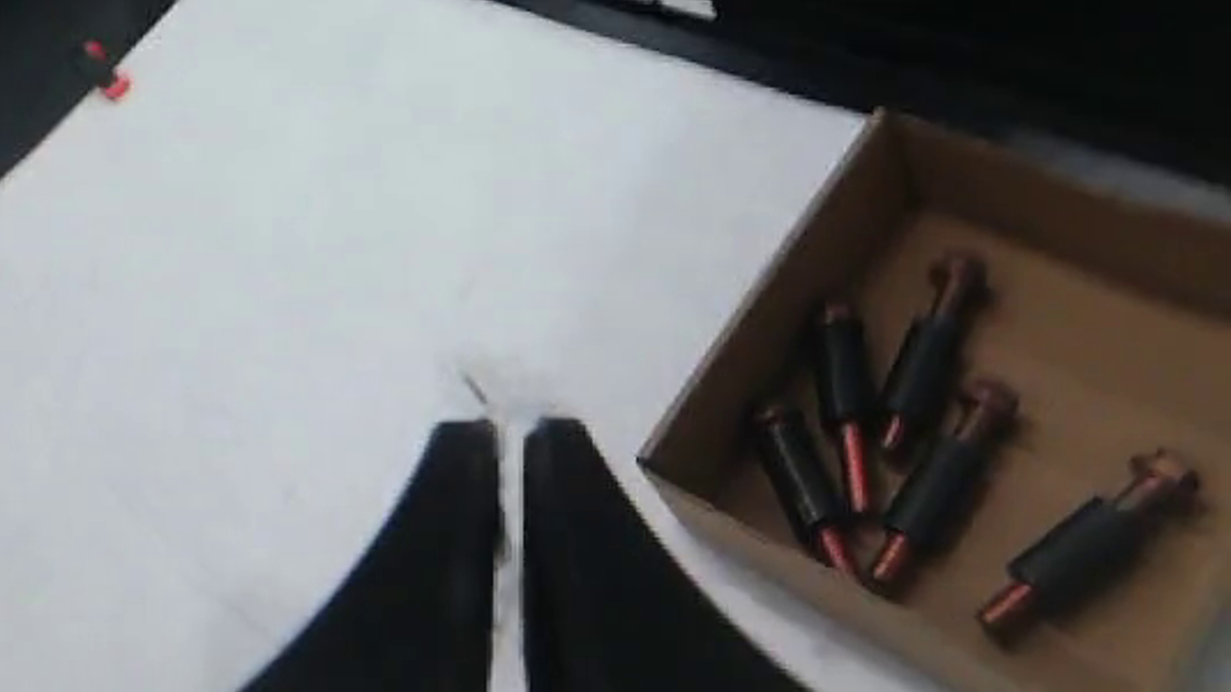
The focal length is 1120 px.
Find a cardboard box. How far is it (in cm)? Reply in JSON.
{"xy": [1070, 326], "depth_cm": 36.9}
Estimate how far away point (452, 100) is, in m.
0.553
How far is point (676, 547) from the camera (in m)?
0.379
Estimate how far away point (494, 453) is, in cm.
10.7
